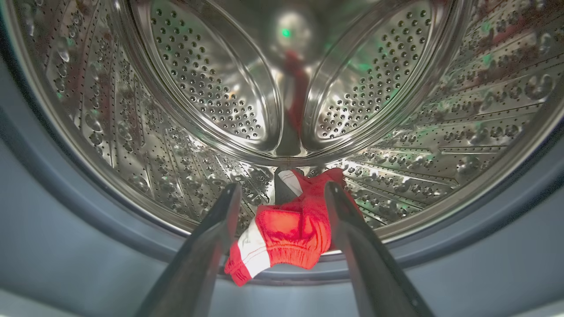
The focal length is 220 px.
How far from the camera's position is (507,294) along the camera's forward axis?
0.12 m

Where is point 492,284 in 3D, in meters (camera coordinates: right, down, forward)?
(0.129, 0.080, 0.124)

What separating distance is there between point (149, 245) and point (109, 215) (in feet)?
0.13

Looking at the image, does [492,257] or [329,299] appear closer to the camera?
[492,257]

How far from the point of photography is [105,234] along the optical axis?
15.3 centimetres

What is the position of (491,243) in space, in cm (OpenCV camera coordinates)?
(13.5, 5.7, 13.2)

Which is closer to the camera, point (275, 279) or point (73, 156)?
point (73, 156)

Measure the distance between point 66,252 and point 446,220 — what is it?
264 millimetres

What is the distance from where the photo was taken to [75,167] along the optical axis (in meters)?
0.14

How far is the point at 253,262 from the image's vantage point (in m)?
0.17

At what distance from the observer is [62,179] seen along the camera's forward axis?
5.26 inches

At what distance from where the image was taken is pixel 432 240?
0.548ft

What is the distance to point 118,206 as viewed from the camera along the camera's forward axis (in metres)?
0.17

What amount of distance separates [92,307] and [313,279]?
17.2cm

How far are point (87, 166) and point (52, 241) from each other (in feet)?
0.19

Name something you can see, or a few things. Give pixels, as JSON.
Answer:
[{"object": "steel drum", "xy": [198, 79]}, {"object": "grey rubber ring", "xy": [43, 228]}]

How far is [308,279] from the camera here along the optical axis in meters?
0.21
